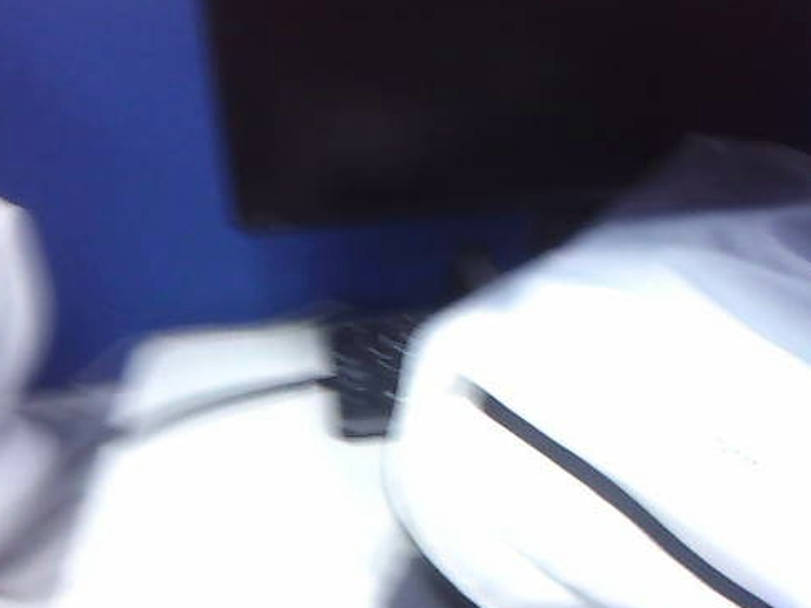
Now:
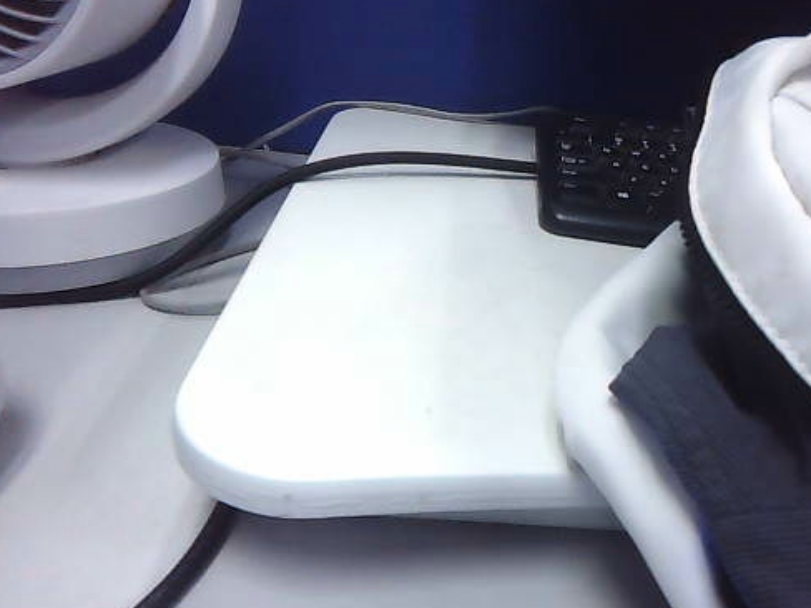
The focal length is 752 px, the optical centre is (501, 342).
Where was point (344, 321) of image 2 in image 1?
[163, 589]
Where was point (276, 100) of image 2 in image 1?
[75, 346]
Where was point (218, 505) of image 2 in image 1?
out of view
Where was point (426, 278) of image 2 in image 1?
[231, 522]
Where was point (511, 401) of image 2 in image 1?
out of view
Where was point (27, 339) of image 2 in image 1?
out of view
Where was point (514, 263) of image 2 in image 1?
[307, 485]
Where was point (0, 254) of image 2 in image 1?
out of view
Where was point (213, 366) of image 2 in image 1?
out of view
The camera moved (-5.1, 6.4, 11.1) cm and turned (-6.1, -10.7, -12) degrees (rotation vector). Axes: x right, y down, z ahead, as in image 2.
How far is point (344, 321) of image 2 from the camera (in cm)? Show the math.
In image 1: (163, 589)
Lens distortion: small
With the camera's turn undone = (163, 589) rotated by (6.1, 10.7, 12) degrees = (294, 436)
Parallax in y = 436 − 321 = 115 px
Pixels from centre = 436 − 342 = 94 px
Depth = (focal length × move down − pixels from centre × move ahead) / parallax = (752 × 6.4 − 94 × 11.1) / 115 = (4812.8 − 1043.4) / 115 = 3769.4 / 115 = 32.8 cm
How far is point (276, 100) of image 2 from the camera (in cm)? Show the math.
In image 1: (75, 346)
Lens distortion: small
With the camera's turn undone = (75, 346) rotated by (6.1, 10.7, 12) degrees = (256, 200)
Parallax in y = 200 − 100 = 100 px
Pixels from centre = 200 − 342 = -142 px
Depth = (focal length × move down − pixels from centre × move ahead) / parallax = (752 × 6.4 − (-142) × 11.1) / 100 = (4812.8 − (-1576.2)) / 100 = 6389 / 100 = 63.9 cm
